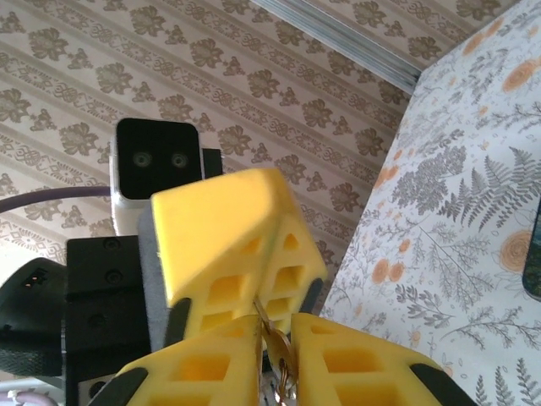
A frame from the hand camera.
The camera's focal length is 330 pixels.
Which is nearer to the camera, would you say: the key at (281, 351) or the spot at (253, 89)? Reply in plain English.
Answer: The key at (281, 351) is closest.
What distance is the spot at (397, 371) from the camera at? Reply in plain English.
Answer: Around 6.1 centimeters.
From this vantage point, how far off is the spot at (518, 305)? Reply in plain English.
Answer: 26.8 centimeters from the camera.
